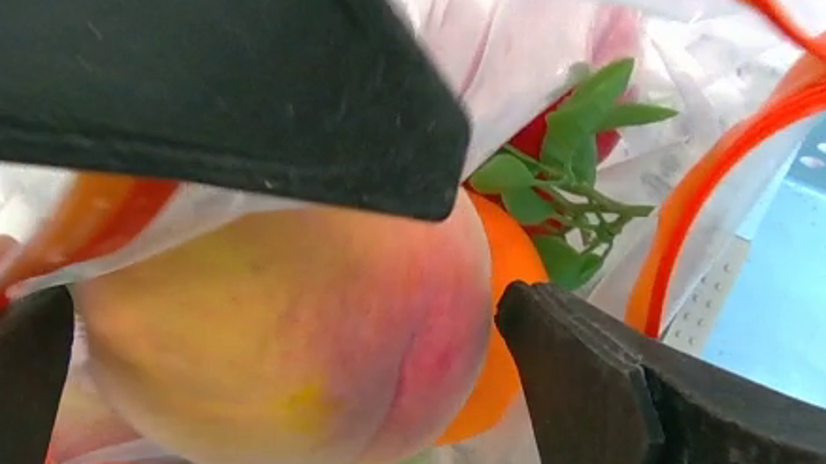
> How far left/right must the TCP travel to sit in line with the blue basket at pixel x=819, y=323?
8.0 in to the right
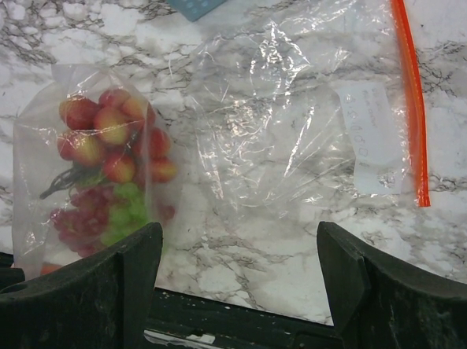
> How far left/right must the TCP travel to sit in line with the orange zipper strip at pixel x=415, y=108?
7.8 in to the right
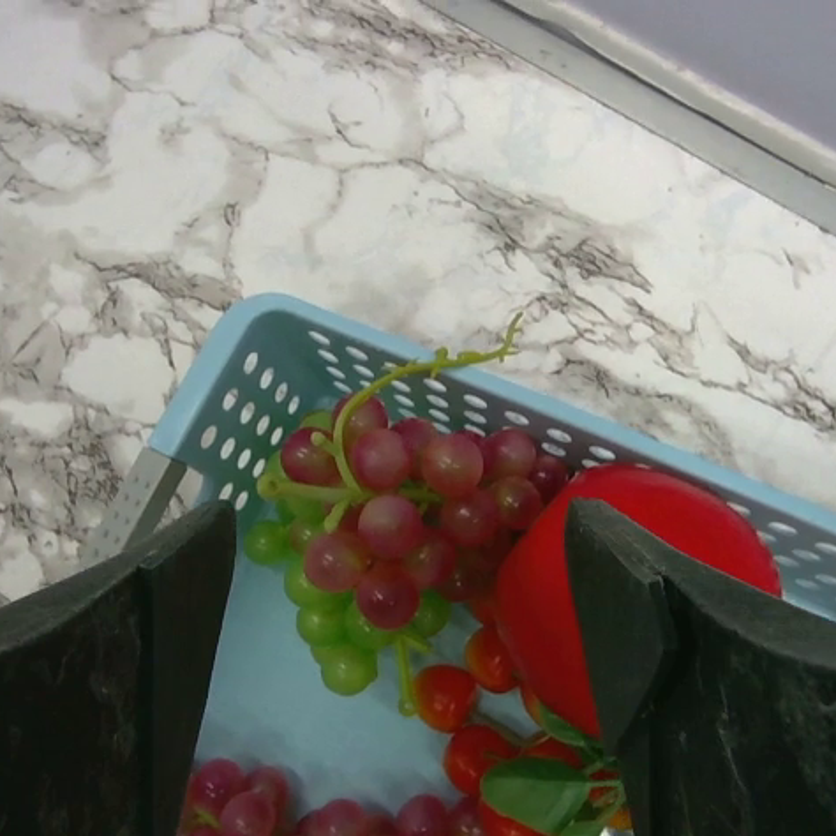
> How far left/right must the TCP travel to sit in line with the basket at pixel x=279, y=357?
1.8 in to the left
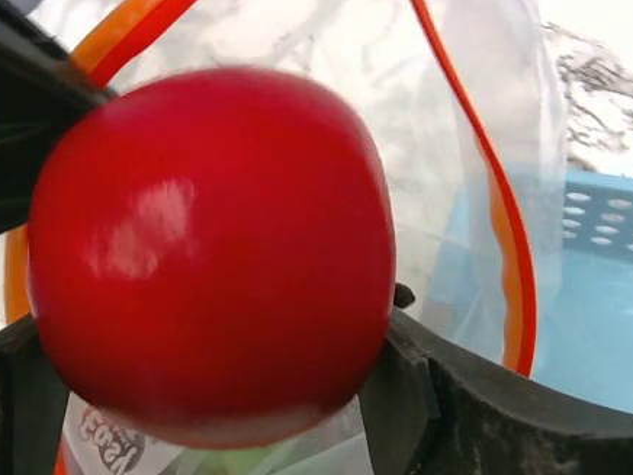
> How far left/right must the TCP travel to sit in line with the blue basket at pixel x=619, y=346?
7.4 in to the right
